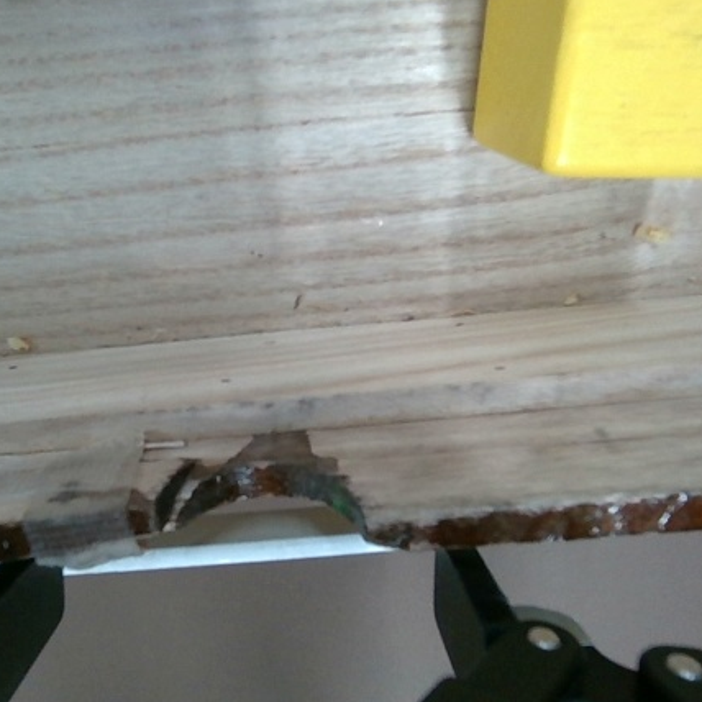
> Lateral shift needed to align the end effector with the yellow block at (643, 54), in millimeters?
Estimate: 70 mm to the right.
